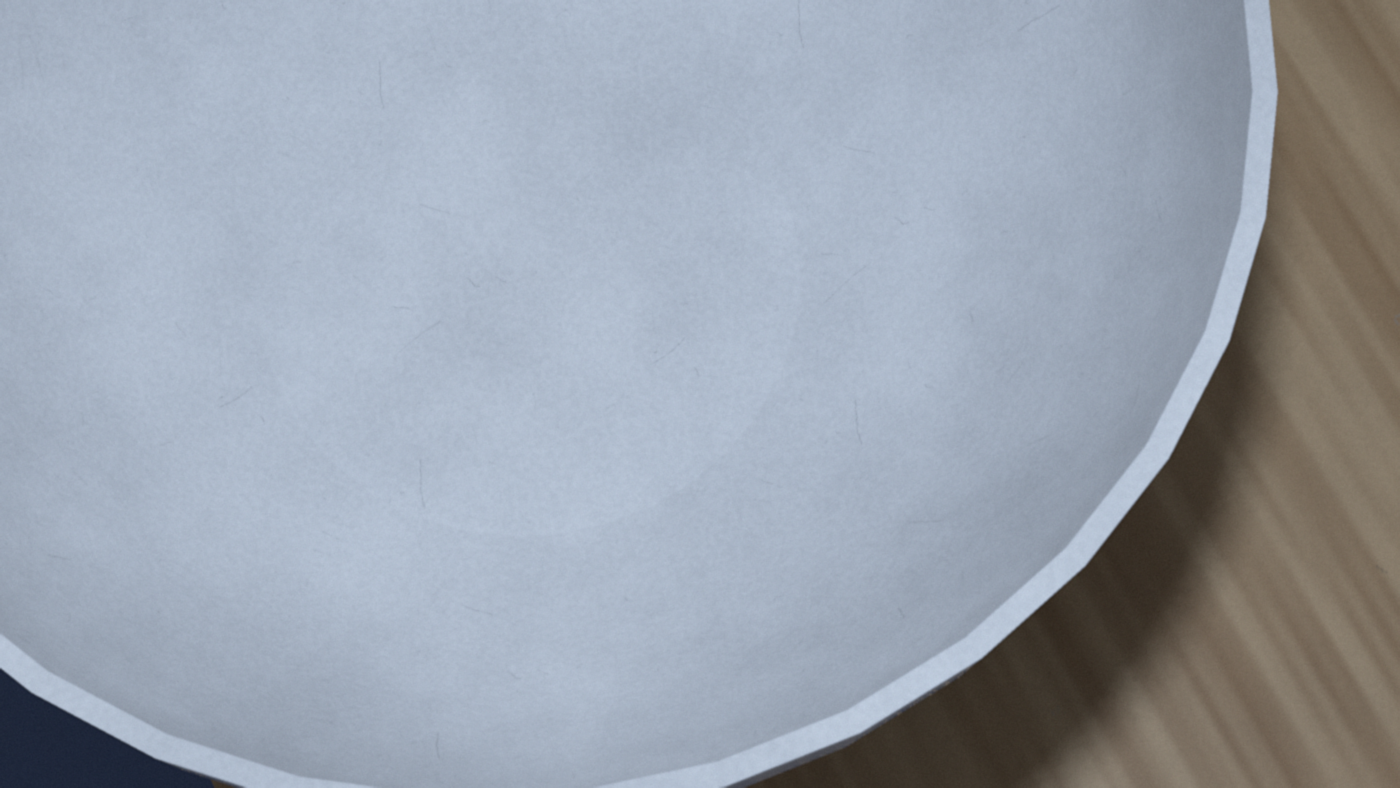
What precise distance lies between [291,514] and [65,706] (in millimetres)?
84

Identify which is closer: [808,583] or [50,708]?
[808,583]

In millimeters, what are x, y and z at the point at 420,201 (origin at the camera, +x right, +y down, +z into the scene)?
(-39, -27, 511)

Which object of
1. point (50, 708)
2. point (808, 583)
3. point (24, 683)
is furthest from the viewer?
point (50, 708)

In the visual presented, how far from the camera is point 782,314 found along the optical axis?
50.5 cm

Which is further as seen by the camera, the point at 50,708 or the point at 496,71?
the point at 50,708

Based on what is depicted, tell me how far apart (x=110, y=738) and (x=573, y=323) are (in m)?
0.696

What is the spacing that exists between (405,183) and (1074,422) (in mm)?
107

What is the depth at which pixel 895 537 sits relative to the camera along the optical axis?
0.477 meters

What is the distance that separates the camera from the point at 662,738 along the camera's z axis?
1.492ft

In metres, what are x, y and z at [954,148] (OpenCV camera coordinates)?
(0.035, -0.034, 0.501)

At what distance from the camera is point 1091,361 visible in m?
0.466

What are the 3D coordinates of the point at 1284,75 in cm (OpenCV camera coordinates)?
(8.4, -4.6, 52.1)

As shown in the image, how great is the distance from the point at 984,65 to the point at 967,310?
0.034m

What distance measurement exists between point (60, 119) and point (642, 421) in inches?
3.54

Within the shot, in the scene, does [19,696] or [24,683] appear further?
[19,696]

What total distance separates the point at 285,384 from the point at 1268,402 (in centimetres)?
13.6

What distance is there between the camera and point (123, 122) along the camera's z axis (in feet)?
1.656

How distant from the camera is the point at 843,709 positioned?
1.426 feet

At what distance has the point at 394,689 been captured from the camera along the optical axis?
47.1 cm

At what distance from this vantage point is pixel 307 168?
20.20 inches

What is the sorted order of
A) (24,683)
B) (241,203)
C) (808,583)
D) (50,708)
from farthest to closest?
(50,708) → (241,203) → (808,583) → (24,683)

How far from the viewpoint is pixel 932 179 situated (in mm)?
502
